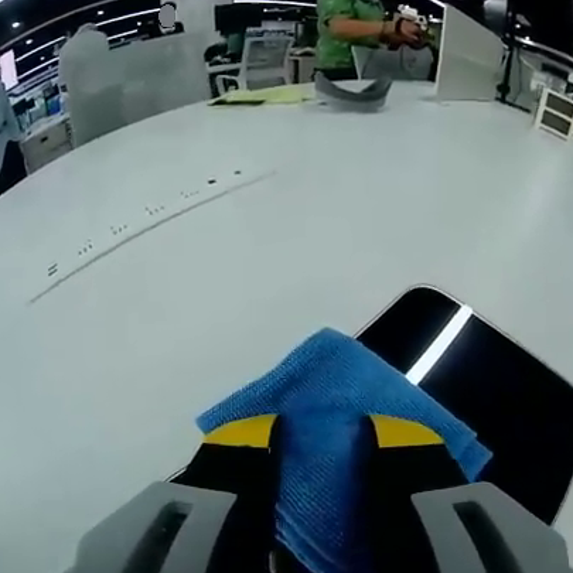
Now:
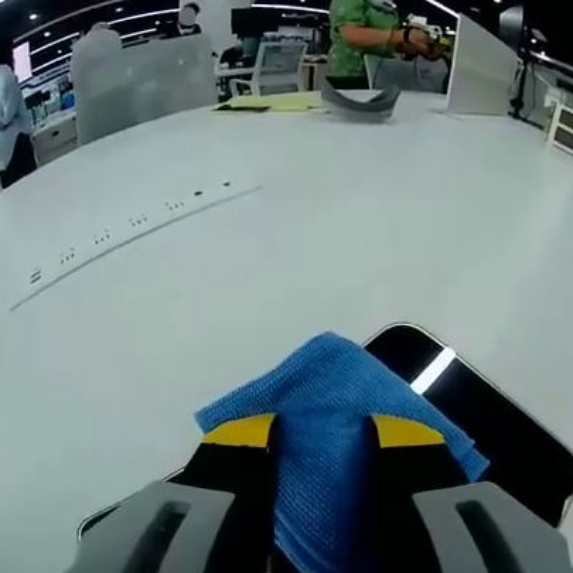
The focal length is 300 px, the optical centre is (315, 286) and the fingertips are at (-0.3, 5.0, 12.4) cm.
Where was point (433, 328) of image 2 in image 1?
[447, 288]
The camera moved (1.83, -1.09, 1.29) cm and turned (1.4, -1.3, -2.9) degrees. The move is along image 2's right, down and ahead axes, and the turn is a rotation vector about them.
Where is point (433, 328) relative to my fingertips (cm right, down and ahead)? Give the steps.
Same point in image 1: (447, 288)
Lens distortion: too large to triangulate
Depth ~ 18.0 cm
Right of the camera ~ 7.5 cm
Down from the camera ~ 2.7 cm
From the fingertips = (right, down, depth) - fingertips = (7.5, 2.7, 18.0) - (-0.3, 5.0, 12.4) = (7.8, -2.3, 5.6) cm
Between the fingers? no
